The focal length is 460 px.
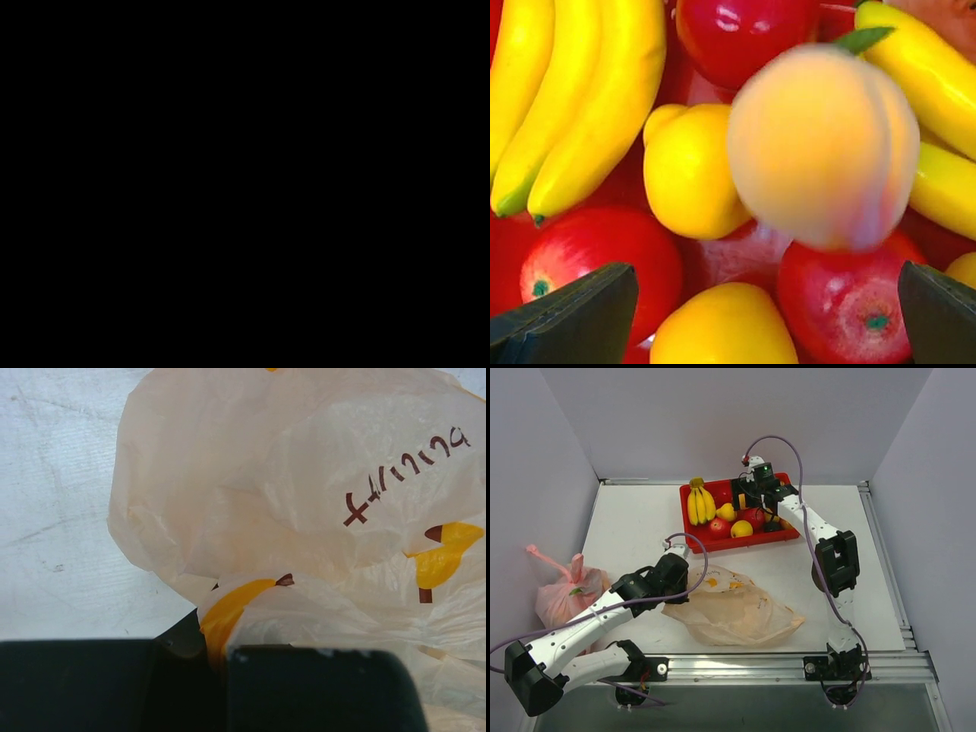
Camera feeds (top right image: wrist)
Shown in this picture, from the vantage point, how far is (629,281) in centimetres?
14.8

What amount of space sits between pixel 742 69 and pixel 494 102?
148 millimetres

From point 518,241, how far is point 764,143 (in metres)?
0.209

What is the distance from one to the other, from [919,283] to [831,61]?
0.295 feet

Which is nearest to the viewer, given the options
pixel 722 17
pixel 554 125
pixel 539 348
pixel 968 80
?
pixel 539 348

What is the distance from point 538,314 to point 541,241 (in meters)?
0.145

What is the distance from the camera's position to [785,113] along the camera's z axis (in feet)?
0.585

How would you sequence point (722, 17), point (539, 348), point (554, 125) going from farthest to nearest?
1. point (554, 125)
2. point (722, 17)
3. point (539, 348)

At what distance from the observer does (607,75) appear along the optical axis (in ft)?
0.853

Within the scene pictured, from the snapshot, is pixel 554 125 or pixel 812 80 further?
pixel 554 125

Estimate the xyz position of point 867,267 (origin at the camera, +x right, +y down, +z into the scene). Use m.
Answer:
(0.060, 0.038, 0.199)

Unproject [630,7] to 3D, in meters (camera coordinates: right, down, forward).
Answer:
(-0.055, -0.095, 0.262)

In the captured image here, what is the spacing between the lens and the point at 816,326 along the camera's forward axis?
0.206m

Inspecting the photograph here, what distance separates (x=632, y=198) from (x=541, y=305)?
0.198m

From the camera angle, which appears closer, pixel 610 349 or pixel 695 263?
pixel 610 349

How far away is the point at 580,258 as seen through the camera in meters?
0.223

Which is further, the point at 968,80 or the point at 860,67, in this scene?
the point at 968,80

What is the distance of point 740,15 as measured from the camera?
0.745 ft

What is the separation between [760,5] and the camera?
22.6cm

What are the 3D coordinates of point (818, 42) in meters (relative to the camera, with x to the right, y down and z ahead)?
(0.048, -0.077, 0.257)

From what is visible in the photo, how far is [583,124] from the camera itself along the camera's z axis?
25.4cm

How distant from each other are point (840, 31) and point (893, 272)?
0.453 feet

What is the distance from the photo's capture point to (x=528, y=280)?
230 mm
